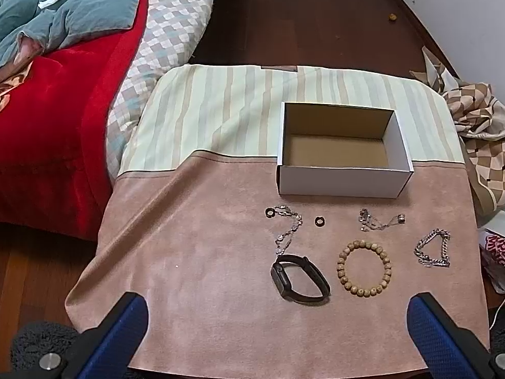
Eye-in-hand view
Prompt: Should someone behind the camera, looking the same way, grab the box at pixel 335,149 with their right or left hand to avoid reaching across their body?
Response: right

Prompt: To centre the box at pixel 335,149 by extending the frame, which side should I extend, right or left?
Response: right

